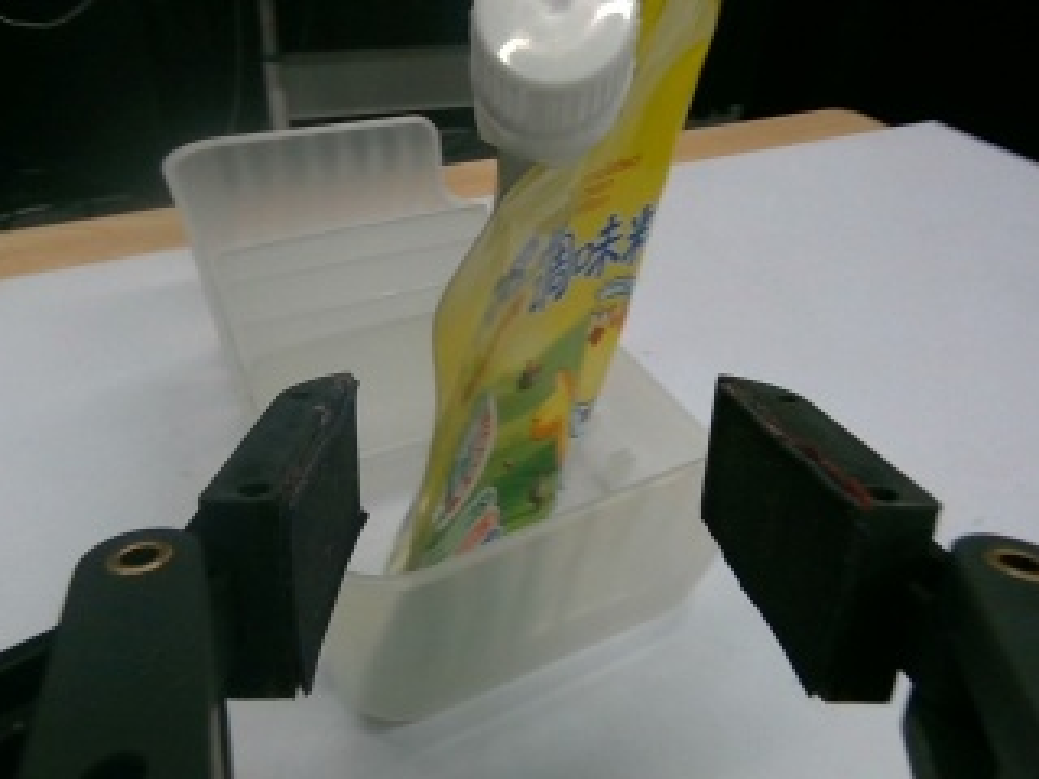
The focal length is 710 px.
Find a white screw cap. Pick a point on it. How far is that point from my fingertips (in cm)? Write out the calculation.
Where the fingertips would meet: at (527, 436), depth ≈ 11.4 cm
White screw cap: at (550, 76), depth ≈ 8.0 cm
Ahead = object depth − fingertip depth = 8.0 − 11.4 = -3.4 cm
Right of the fingertips ≈ 0.0 cm
Down from the fingertips ≈ -4.3 cm
Straight-line distance = √(ahead² + right² + down²) = √((-3.4)² + 0.0² + (-4.3)²) = 5.5 cm
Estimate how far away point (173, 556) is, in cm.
6.7
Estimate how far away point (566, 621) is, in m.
0.203
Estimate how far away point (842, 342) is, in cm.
37.1
